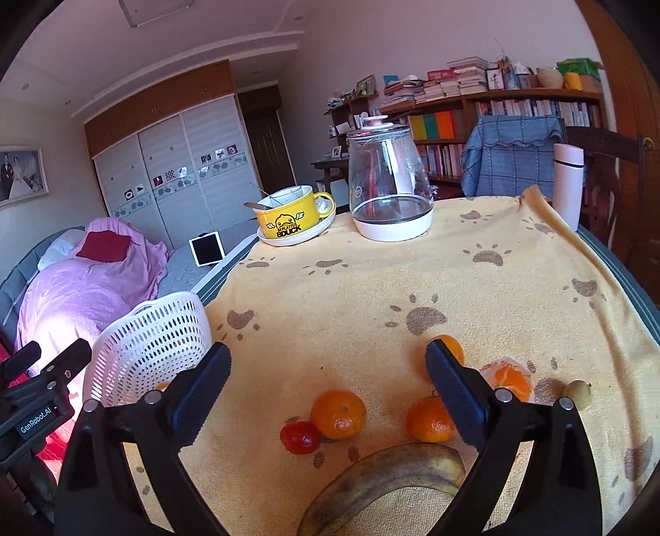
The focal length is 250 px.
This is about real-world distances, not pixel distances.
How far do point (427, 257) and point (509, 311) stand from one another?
5.79 inches

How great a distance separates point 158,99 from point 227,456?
410.6cm

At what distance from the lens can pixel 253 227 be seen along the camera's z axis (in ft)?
6.73

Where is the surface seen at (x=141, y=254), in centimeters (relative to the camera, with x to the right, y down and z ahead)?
(-144.2, -13.4, 158.2)

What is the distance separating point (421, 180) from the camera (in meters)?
0.38

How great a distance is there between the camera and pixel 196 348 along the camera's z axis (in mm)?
285

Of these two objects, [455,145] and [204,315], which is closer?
[204,315]

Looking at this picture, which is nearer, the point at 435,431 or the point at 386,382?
the point at 435,431

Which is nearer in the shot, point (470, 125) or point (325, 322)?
point (325, 322)

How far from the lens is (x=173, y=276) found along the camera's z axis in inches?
60.32

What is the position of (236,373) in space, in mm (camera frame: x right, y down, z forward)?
(-98, 109, 245)

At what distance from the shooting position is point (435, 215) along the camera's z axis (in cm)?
45.5

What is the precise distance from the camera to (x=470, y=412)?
0.209 feet

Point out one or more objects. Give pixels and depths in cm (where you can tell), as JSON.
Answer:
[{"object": "small brownish fruit", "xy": [578, 394]}, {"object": "banana", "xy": [384, 483], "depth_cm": 10.9}, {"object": "glass kettle", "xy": [388, 186]}, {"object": "saucer", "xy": [297, 238], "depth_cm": 47.2}, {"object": "small red fruit", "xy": [300, 437], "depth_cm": 15.2}, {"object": "pink flask", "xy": [568, 186]}]

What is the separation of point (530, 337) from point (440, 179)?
1.56 m

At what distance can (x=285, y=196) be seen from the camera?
521 millimetres

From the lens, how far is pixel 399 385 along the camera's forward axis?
0.637 feet

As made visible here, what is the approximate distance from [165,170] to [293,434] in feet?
12.52
